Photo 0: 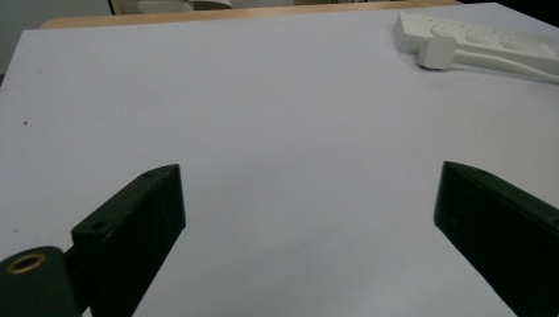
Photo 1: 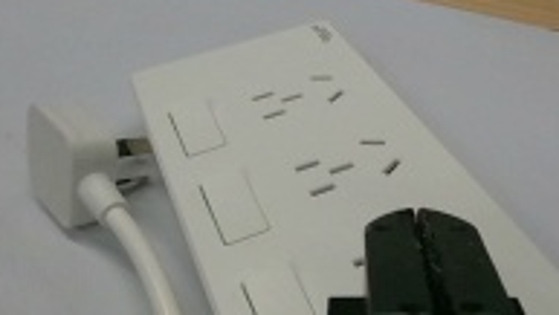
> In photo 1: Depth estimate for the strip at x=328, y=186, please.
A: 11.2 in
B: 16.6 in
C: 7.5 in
C
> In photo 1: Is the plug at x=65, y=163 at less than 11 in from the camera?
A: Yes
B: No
A
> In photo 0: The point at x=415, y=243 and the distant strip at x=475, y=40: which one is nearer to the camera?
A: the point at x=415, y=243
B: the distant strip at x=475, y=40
A
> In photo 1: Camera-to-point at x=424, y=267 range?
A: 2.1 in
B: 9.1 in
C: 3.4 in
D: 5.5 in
C
